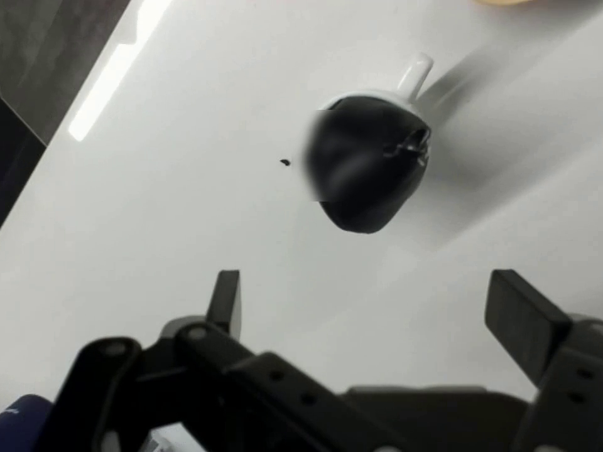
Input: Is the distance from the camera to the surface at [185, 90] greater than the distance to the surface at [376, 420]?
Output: yep
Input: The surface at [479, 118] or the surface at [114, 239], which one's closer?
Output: the surface at [479, 118]
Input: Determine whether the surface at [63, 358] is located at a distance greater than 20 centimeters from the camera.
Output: yep
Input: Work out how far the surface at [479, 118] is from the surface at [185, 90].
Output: approximately 18.0 centimeters
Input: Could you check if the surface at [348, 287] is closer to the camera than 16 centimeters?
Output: nope
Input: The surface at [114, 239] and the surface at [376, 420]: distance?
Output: approximately 34.3 centimeters
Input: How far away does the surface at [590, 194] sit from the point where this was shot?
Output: approximately 24.5 centimeters
